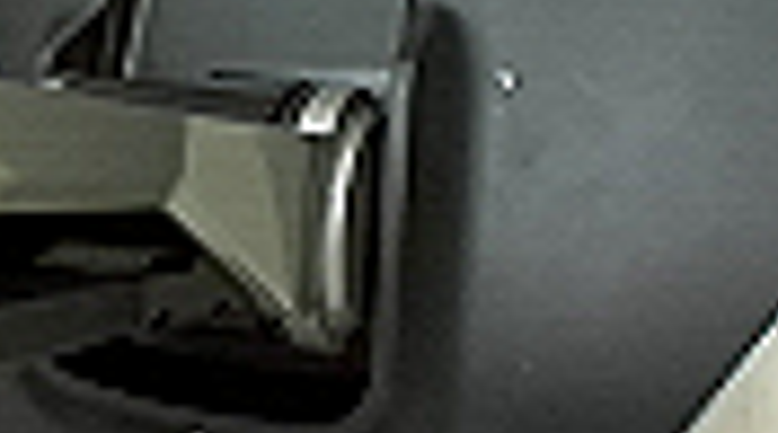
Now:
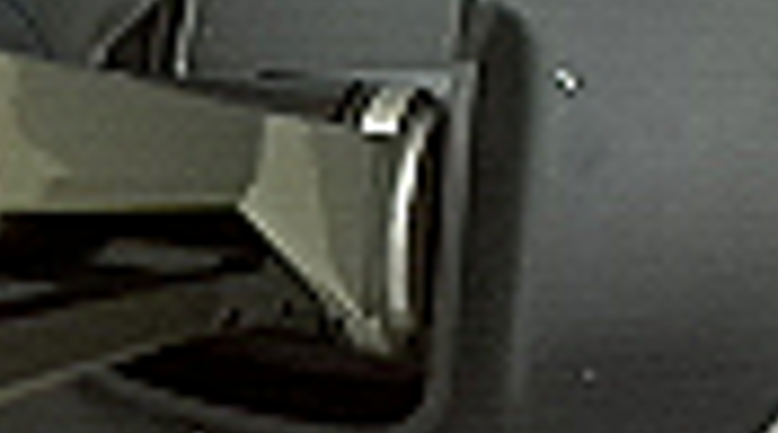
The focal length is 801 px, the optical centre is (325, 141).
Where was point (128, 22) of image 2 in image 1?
[75, 24]
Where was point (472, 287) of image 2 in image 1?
[414, 283]
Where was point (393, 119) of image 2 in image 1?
[330, 118]
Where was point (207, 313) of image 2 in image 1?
[136, 313]
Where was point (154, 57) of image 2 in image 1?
[103, 58]
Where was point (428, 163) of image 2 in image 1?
[367, 162]
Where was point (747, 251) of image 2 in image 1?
[677, 245]
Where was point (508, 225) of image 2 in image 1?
[448, 222]
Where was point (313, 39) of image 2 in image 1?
[261, 40]
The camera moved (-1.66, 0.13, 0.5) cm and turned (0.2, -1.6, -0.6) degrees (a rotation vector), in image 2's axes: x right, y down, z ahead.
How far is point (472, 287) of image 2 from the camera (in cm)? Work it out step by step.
Same point in image 1: (414, 283)
Lens distortion: small
Without the rotation = (414, 283) rotated by (-0.2, 1.6, 0.6) degrees = (435, 287)
Shift in x = 435 - 472 = -37 px
Pixels from centre = 435 - 325 = 110 px
Depth = (focal length * move right - pixels from centre * move ahead) / shift = (801 * (-1.66) - 110 * 0.5) / (-37) = (-1329.66 - 55) / (-37) = -1384.66 / (-37) = 37.4 cm
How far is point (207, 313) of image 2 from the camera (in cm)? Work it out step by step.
Same point in image 1: (136, 313)
Lens distortion: small
Without the rotation = (136, 313) rotated by (-0.2, 1.6, 0.6) degrees = (158, 313)
Shift in x = 158 - 207 = -49 px
Pixels from centre = 158 - 325 = -167 px
Depth = (focal length * move right - pixels from centre * move ahead) / shift = (801 * (-1.66) - (-167) * 0.5) / (-49) = (-1329.66 - (-83.5)) / (-49) = -1246.16 / (-49) = 25.4 cm
